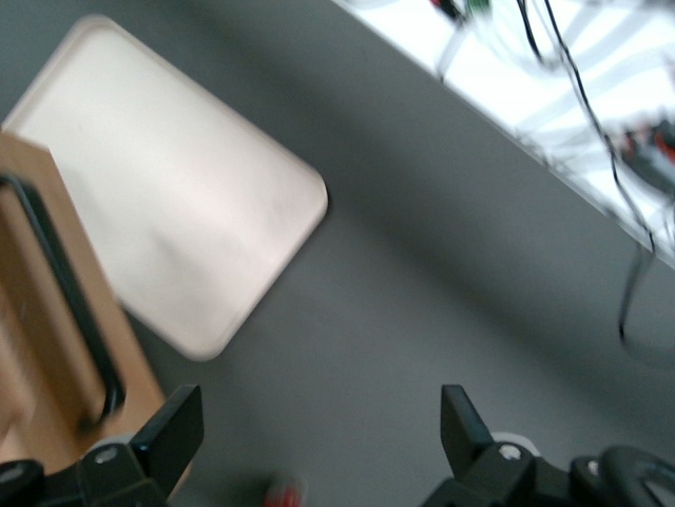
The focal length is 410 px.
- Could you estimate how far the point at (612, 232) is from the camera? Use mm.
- About 506 mm from the camera.
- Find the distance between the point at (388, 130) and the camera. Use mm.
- 510 mm or so.
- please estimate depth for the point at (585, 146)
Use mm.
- It's about 507 mm away.
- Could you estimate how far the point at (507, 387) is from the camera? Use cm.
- Roughly 50.5 cm from the viewpoint.
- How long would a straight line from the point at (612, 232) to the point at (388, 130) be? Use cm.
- That's roughly 30.9 cm.
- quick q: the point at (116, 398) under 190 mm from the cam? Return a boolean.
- false
